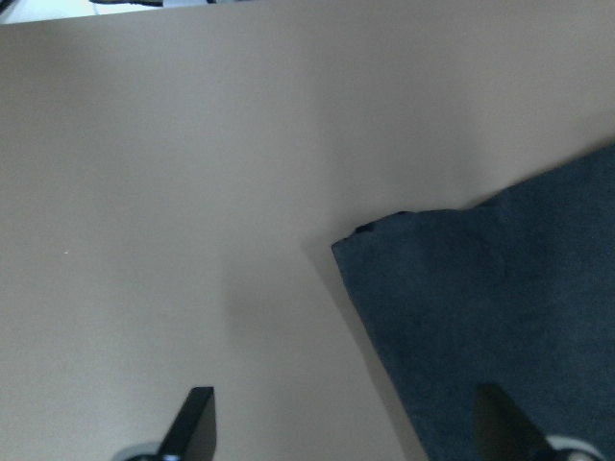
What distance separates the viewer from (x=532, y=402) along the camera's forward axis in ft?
0.826

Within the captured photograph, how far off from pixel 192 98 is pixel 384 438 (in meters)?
0.221

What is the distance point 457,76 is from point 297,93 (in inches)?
4.11

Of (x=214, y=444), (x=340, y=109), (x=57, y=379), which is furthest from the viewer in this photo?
(x=340, y=109)

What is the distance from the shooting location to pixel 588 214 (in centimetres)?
27.2

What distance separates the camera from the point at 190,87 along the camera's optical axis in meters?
0.264

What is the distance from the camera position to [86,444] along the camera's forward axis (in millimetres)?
224

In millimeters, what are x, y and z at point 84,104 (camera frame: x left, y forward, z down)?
(127, 254, -73)

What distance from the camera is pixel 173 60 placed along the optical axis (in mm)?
265

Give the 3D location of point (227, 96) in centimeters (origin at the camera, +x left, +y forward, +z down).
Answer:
(4.8, 26.6, -8.1)

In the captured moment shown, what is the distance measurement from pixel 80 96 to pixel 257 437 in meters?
0.213

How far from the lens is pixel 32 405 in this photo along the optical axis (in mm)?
223

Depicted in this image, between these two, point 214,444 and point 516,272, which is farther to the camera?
point 516,272

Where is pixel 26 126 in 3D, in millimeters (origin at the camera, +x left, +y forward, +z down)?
(156, 247, -59)

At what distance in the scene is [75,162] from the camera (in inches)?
9.74

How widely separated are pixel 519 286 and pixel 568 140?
0.102m

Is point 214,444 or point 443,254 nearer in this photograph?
point 214,444

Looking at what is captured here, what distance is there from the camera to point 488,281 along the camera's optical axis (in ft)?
0.854

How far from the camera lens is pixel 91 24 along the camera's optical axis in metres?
0.262

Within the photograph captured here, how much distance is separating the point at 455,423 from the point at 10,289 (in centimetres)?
24.6

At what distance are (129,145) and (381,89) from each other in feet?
0.505

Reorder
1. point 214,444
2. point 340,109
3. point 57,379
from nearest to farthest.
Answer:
1. point 214,444
2. point 57,379
3. point 340,109
